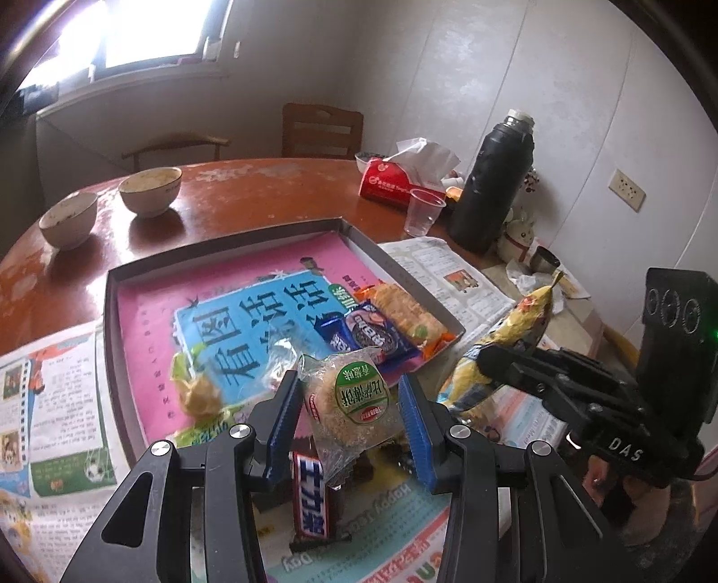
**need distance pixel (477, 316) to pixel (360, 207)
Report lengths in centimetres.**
30.4 cm

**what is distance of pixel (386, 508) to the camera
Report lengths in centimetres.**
16.2 cm

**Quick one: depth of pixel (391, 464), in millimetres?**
189 mm

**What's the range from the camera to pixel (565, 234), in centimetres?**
65.9 cm

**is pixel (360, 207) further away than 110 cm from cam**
no

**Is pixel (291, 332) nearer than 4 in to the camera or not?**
no

